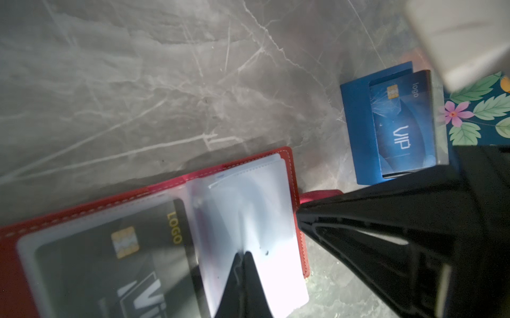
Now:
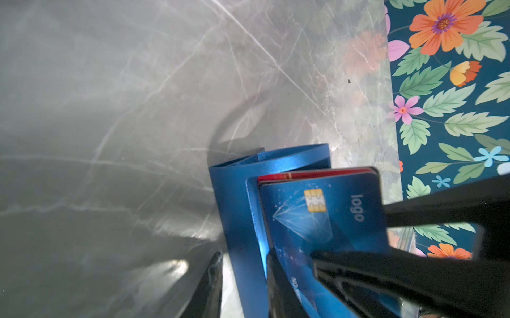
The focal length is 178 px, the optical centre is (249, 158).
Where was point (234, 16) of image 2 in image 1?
[361, 18]
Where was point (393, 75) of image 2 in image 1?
hidden
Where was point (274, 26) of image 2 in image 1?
[376, 26]
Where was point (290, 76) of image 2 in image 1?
[381, 55]
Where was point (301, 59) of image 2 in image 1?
[387, 47]
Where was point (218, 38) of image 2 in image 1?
[356, 27]
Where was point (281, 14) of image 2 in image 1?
[379, 20]
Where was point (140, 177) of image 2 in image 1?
[331, 77]
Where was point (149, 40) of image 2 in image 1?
[337, 23]
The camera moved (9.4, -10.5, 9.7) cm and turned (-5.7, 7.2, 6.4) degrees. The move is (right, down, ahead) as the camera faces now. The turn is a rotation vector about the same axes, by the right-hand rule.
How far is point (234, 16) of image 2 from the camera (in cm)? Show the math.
Same point in image 1: (361, 18)
Lens distortion: small, but non-square pixels can throw off triangulation
Estimated depth ≈ 10.4 cm
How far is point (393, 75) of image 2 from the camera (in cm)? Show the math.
Same point in image 1: hidden, so can't triangulate
Estimated depth ≈ 38.5 cm
